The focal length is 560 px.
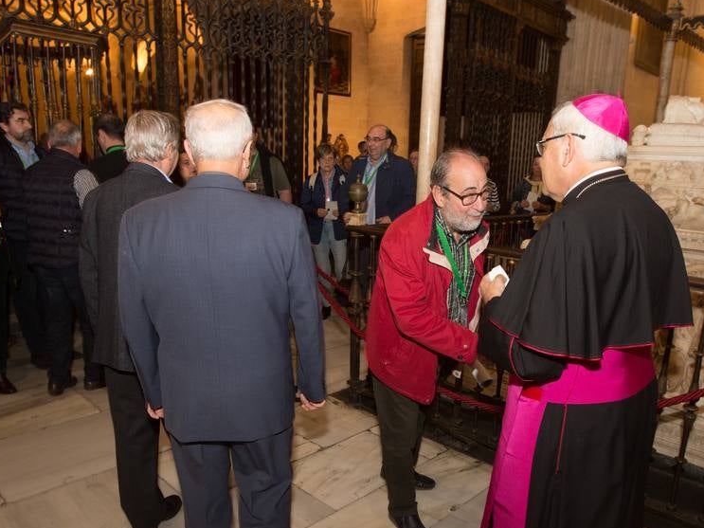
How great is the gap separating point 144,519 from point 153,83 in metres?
4.78

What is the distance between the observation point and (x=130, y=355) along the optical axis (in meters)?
2.12

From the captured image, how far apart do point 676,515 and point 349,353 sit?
10.3 feet

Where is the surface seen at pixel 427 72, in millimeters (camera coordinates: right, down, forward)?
(475, -1169, 3563)

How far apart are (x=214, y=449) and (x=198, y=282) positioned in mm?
591

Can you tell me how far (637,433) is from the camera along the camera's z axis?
158cm

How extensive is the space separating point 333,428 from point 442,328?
1837 millimetres

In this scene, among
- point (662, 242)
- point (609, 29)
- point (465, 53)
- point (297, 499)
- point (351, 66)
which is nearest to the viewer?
point (662, 242)

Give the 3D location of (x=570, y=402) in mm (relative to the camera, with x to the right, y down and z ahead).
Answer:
(608, 385, 1506)

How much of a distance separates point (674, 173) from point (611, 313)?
2.67 meters

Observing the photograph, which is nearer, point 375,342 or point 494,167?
point 375,342

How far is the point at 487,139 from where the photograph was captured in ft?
31.0

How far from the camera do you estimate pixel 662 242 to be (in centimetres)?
153

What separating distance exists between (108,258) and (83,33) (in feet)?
11.7

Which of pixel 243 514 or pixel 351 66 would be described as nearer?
pixel 243 514

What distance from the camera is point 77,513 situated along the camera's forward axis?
9.16 feet

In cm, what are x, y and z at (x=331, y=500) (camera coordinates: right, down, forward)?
(-11, 127, 290)

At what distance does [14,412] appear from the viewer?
3893 mm

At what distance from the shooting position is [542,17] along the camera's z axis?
10.3 metres

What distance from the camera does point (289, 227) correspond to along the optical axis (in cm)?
171

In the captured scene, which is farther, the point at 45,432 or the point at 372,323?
the point at 45,432

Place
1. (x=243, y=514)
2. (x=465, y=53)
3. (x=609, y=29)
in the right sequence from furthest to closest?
(x=609, y=29)
(x=465, y=53)
(x=243, y=514)

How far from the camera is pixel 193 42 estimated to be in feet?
19.8
